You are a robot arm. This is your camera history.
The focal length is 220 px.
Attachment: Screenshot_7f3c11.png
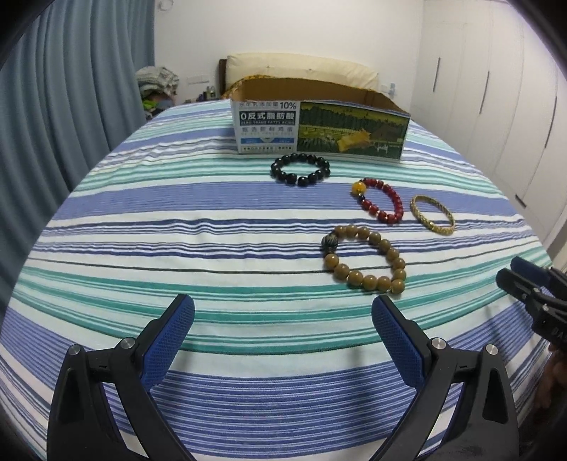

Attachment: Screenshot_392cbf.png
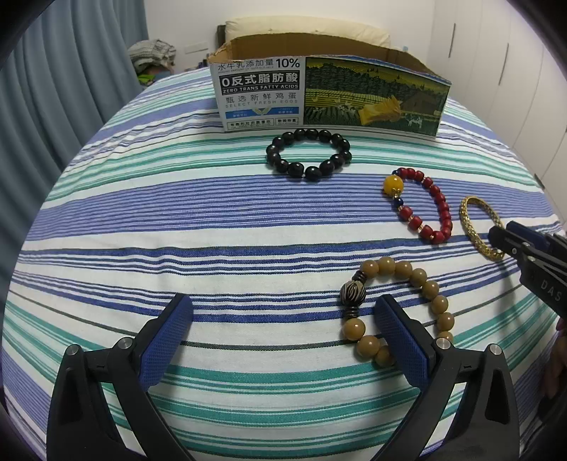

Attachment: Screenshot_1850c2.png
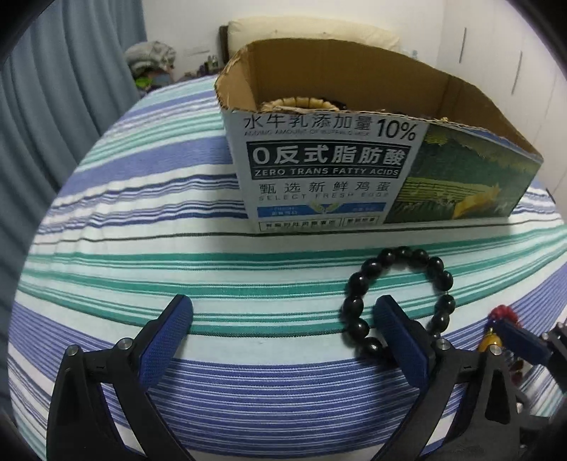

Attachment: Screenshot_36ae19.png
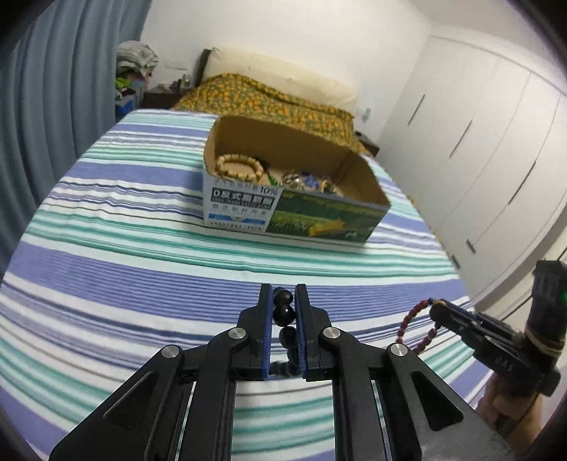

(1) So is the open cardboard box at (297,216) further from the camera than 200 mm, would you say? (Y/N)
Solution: Y
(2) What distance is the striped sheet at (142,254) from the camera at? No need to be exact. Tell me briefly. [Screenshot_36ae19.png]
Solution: Around 217 mm.
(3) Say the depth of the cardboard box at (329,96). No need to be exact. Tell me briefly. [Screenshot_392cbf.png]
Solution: It's about 183 mm away.
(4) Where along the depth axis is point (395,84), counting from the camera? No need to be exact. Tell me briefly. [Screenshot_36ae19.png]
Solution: About 2014 mm from the camera.
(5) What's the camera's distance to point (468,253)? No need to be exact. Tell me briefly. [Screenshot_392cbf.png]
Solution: 121 mm.
